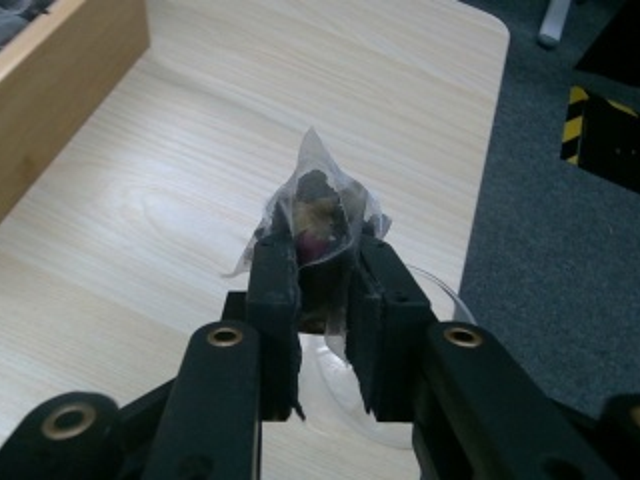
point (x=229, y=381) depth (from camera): 6.0 cm
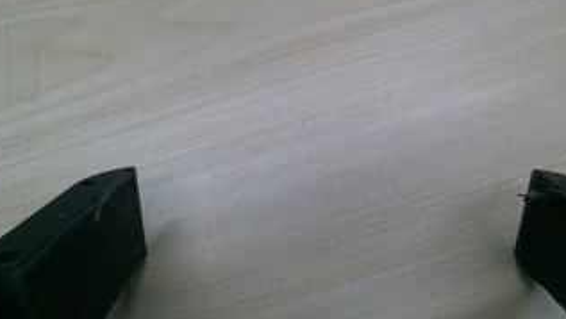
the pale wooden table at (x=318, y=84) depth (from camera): 15.2 cm
